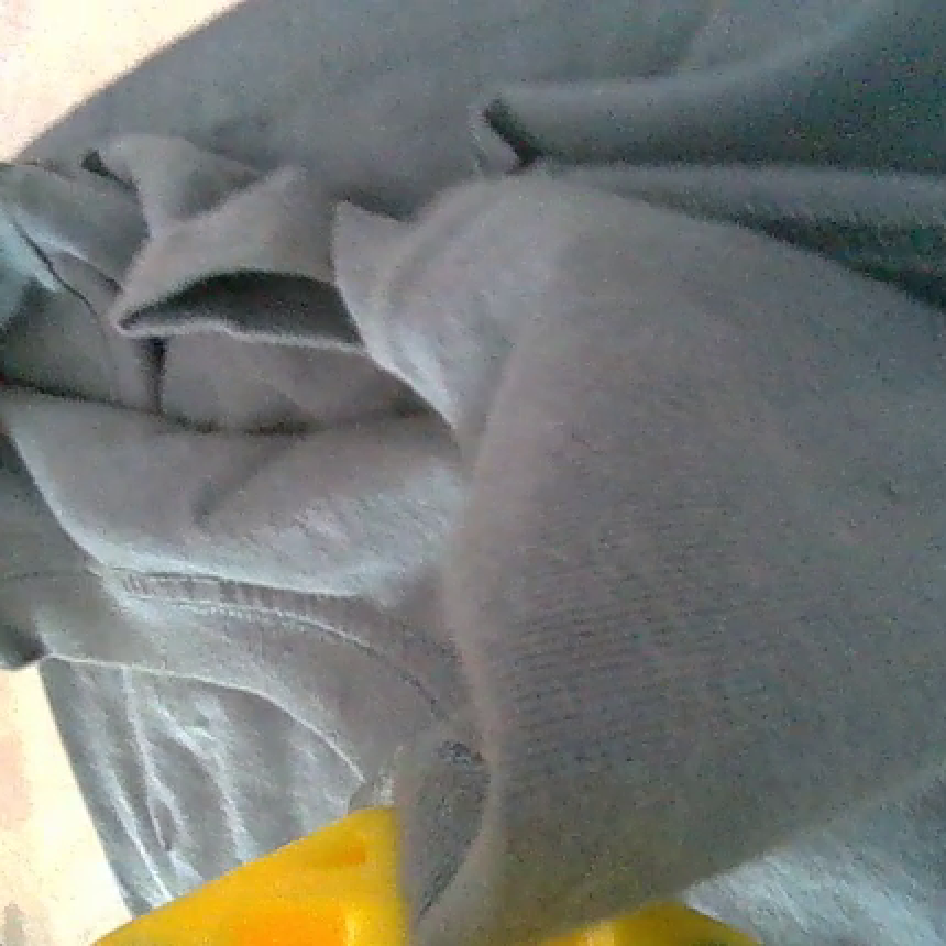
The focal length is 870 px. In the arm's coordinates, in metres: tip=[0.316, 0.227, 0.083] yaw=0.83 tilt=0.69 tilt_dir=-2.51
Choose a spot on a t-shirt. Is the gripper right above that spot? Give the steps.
T-shirt: at (700, 597)
Where the gripper would land: (616, 686)
Gap right in the picture ≈ 0.026 m
Gap up in the picture ≈ 0.036 m
Picture right, in the arm's axes = (cos(yaw), sin(yaw)) = (cos(0.83), sin(0.83)) = (0.675, 0.738)
Picture up, in the arm's axes = (-sin(yaw), cos(yaw)) = (-0.738, 0.675)
Move = gap right * picture right + gap up * picture up = 0.026 * (0.675, 0.738) + 0.036 * (-0.738, 0.675) = (-0.009, 0.043) m
New position = tip + move = (0.316, 0.227) + (-0.009, 0.043) = (0.307, 0.270) m
Distance to move = sqrt((-0.009)^2 + 0.043^2) = 0.044 m
Lined up (within 0.02 m)? 0.044 >= 0.02, so no
